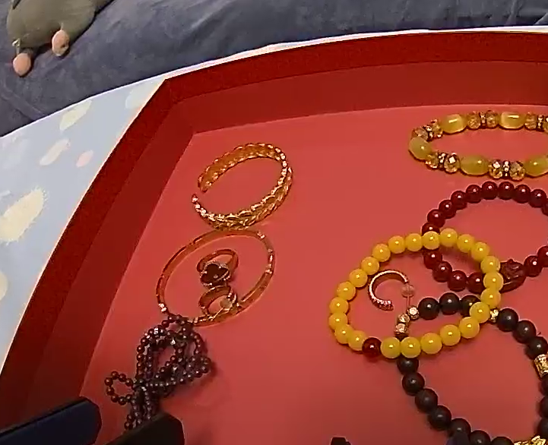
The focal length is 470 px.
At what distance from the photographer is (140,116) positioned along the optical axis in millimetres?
270

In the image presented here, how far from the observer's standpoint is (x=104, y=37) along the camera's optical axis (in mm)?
903

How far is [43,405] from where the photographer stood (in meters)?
0.19

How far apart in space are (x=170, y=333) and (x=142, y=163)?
0.11 meters

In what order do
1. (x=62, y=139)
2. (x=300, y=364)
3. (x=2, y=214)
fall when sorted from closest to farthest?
(x=300, y=364) → (x=2, y=214) → (x=62, y=139)

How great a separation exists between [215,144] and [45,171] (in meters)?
0.20

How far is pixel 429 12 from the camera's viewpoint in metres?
0.68

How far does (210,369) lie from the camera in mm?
189

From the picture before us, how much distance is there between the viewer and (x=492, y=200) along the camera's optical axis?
20.2 centimetres

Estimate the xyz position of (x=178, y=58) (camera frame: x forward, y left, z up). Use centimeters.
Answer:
(85.3, 19.3, 31.4)

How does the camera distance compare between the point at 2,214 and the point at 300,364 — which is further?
the point at 2,214

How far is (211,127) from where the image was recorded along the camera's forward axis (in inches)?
12.51

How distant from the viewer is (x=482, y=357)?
5.97 inches

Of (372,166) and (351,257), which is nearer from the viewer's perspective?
(351,257)

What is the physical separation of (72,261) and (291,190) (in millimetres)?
118

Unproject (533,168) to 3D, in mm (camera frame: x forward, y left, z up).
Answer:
(201, -120, 31)

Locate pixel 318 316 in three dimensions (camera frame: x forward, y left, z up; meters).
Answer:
(0.190, -0.018, -0.038)

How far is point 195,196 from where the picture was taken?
27.5 cm

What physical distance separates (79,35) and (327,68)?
0.90 m

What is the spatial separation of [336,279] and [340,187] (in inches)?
2.29

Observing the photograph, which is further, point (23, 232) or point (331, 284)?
point (23, 232)

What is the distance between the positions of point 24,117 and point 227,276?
1043 millimetres

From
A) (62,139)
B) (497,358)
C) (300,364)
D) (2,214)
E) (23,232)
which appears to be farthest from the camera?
(62,139)
